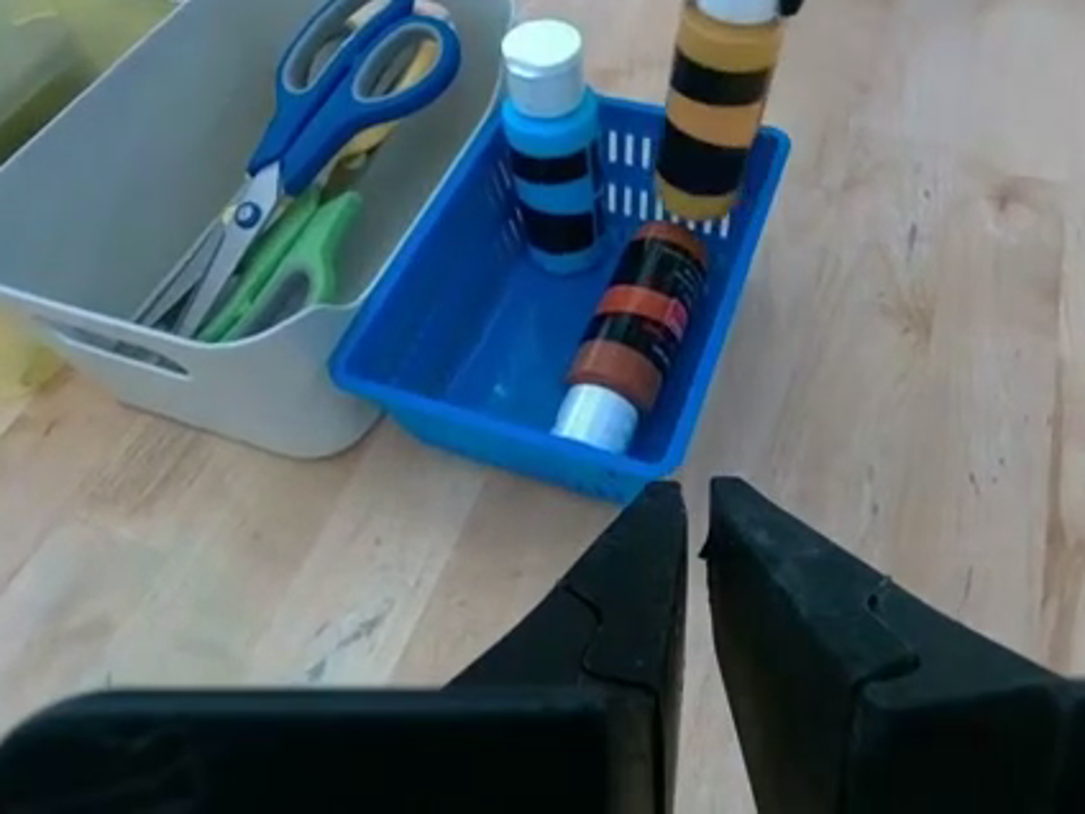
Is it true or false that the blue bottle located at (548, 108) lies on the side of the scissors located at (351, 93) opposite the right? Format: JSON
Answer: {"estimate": "false"}
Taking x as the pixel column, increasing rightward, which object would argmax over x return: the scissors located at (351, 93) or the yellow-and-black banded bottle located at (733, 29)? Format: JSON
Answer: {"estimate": "the yellow-and-black banded bottle"}
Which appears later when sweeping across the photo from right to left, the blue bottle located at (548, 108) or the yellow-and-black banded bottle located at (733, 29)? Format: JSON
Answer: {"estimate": "the blue bottle"}
